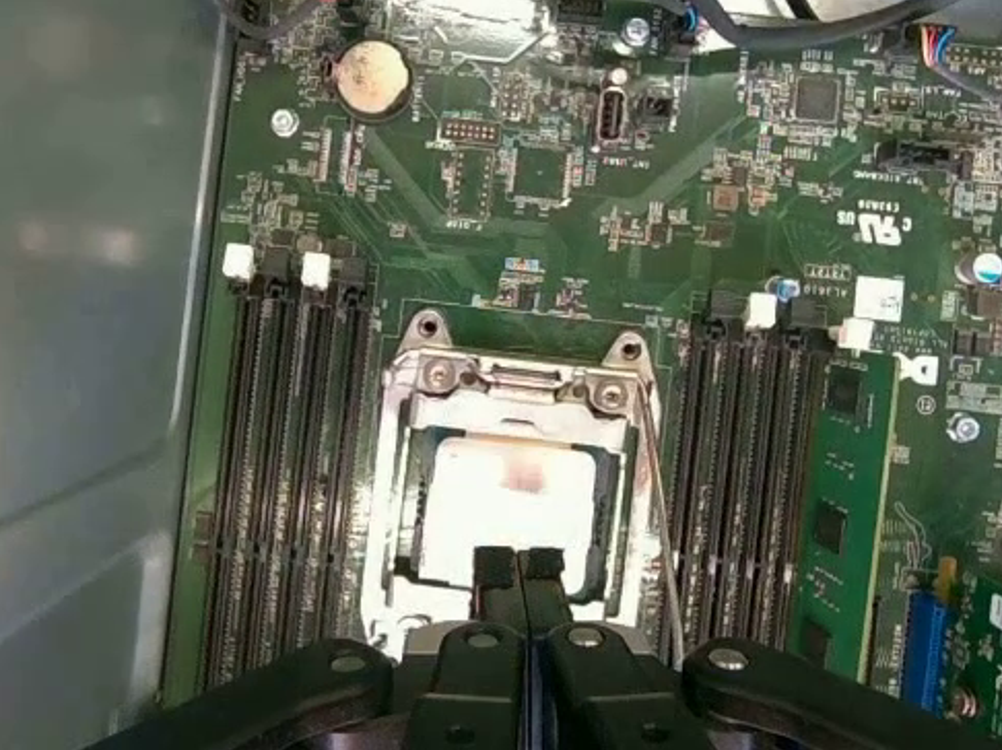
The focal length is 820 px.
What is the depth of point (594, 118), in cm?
22.6
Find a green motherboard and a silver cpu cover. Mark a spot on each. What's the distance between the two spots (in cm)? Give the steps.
Green motherboard: at (831, 242), depth ≈ 22.4 cm
Silver cpu cover: at (502, 452), depth ≈ 21.6 cm
Gap in the image plane ≈ 10.7 cm
Depth gap = 22.4 − 21.6 = 0.8 cm
Total distance = √(gap in the image plane² + depth gap²) = √(10.7² + 0.8²) = 10.7 cm
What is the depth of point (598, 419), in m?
0.217
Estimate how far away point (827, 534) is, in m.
0.204
